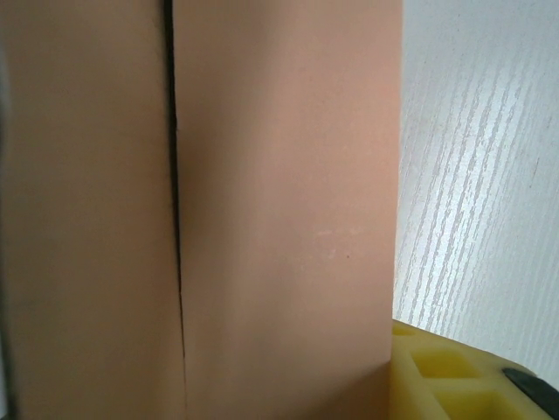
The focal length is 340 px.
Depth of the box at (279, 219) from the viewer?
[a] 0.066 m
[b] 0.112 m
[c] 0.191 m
a
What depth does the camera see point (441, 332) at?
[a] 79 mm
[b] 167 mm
b
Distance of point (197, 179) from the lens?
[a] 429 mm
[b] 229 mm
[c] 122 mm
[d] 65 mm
d
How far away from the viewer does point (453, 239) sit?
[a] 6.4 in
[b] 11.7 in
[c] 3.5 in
a
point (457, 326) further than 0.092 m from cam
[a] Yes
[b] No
a
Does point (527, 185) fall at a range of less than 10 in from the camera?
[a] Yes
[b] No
a
